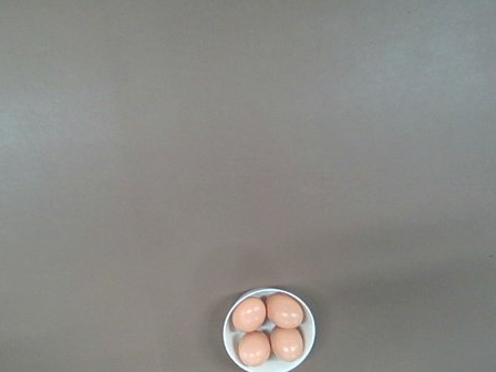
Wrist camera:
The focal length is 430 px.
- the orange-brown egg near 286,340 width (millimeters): 41
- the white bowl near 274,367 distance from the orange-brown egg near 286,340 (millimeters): 45
